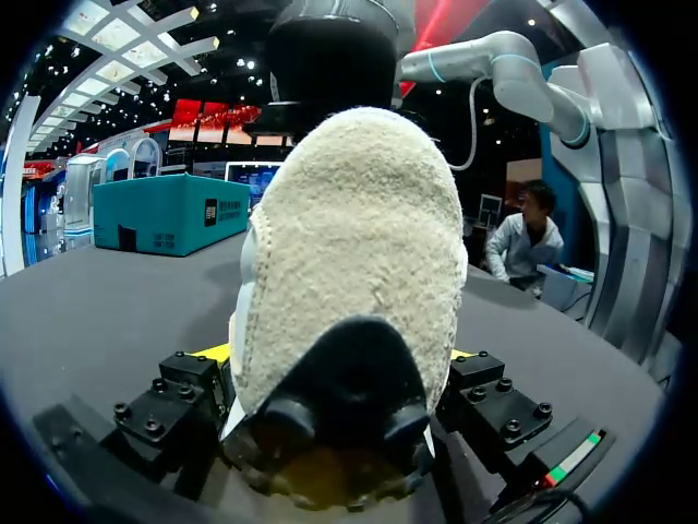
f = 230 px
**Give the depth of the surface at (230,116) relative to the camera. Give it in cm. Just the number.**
396.9

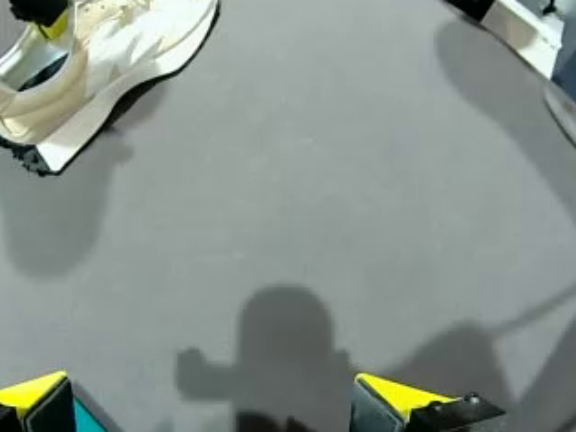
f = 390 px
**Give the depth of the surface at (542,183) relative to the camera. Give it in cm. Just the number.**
35.1

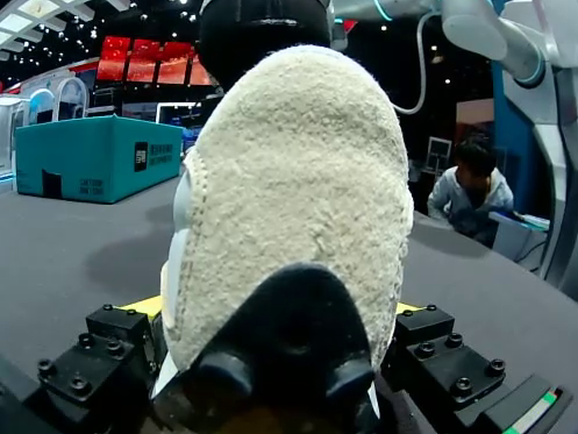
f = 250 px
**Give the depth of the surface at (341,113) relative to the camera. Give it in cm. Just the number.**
5.6

